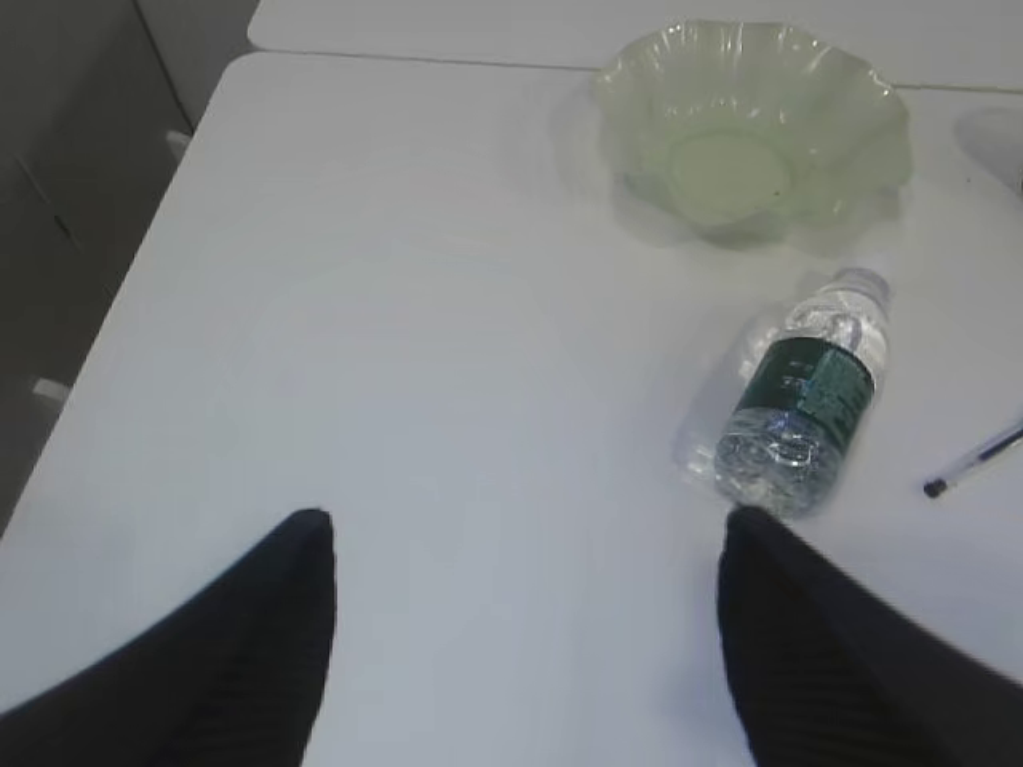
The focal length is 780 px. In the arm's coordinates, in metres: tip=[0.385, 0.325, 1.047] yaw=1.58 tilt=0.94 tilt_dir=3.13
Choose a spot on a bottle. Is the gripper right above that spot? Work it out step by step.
Bottle: pixel (795, 401)
Spot straight below the gripper: (496, 762)
Gap right in the picture: about 0.146 m
Gap up in the picture: about 0.158 m
Picture right, in the arm's axes = (cos(yaw), sin(yaw)) = (cos(1.58), sin(1.58)) = (-0.009, 1.000)
Picture up, in the arm's axes = (-sin(yaw), cos(yaw)) = (-1.000, -0.009)
Move = gap right * picture right + gap up * picture up = 0.146 * (-0.009, 1.000) + 0.158 * (-1.000, -0.009) = (-0.159, 0.145) m
New position = tip + move = (0.385, 0.325) + (-0.159, 0.145) = (0.226, 0.470) m
Length of the move = sqrt((-0.159)^2 + 0.145^2) = 0.215 m
Lined up (within 0.02 m)? 0.215 >= 0.02, so no
